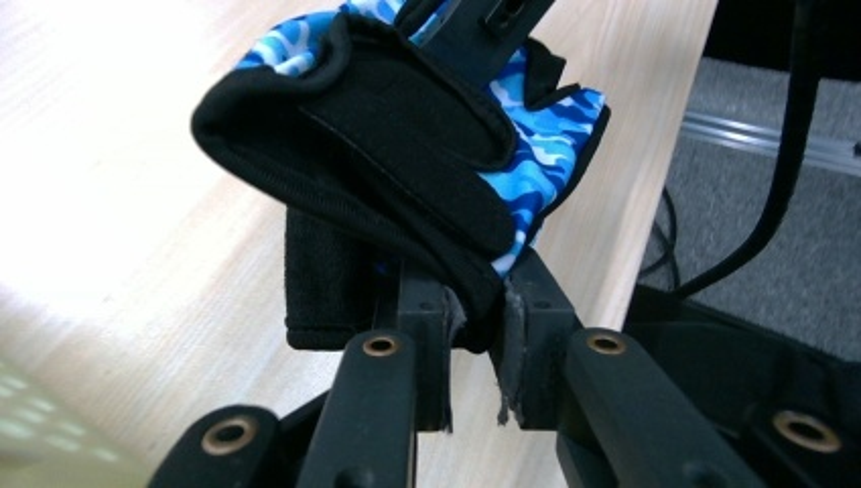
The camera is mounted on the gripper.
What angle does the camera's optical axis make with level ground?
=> 57°.
